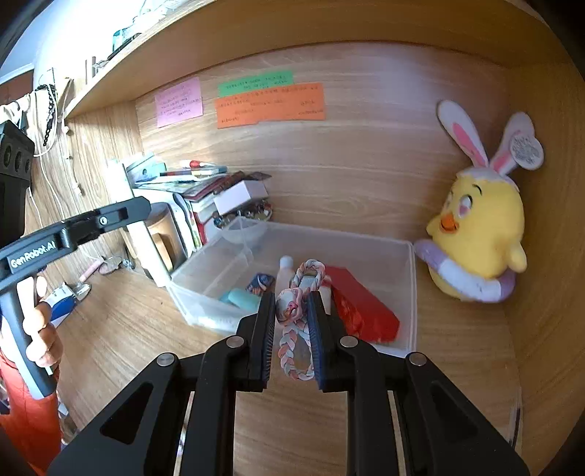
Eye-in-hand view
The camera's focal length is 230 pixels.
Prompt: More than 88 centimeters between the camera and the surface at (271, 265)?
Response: No.

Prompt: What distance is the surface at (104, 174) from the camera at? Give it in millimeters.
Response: 377 millimeters.

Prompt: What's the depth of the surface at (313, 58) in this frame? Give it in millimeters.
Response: 262 millimeters.

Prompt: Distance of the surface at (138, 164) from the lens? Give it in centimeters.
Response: 40.8 centimeters.

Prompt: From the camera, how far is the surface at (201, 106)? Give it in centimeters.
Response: 36.5 centimeters.

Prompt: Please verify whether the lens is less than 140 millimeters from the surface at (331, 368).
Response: Yes.

